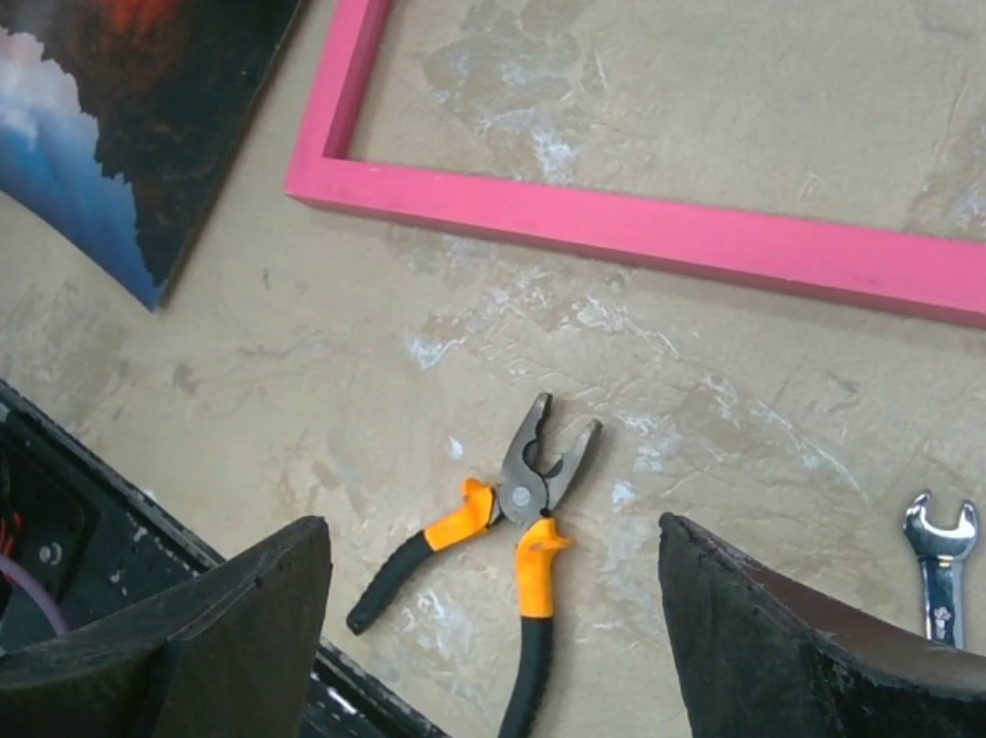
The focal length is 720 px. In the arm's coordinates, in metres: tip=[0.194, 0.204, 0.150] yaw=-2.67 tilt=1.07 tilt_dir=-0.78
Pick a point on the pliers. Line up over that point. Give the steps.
Pliers: pixel (523, 498)
Where the gripper would land: (674, 535)
Offset right in the picture ≈ -0.054 m
Offset up in the picture ≈ 0.014 m
Picture right, in the arm's axes = (cos(yaw), sin(yaw)) = (cos(-2.67), sin(-2.67)) = (-0.891, -0.454)
Picture up, in the arm's axes = (-sin(yaw), cos(yaw)) = (0.454, -0.891)
Move = offset right × picture right + offset up × picture up = -0.054 × (-0.891, -0.454) + 0.014 × (0.454, -0.891) = (0.054, 0.012) m
Target = tip + move = (0.194, 0.204) + (0.054, 0.012) = (0.248, 0.216) m
Length of the move = √(0.054² + 0.012²) = 0.055 m
Lined up before moving (within 0.02 m)? 0.055 ≥ 0.02, so no
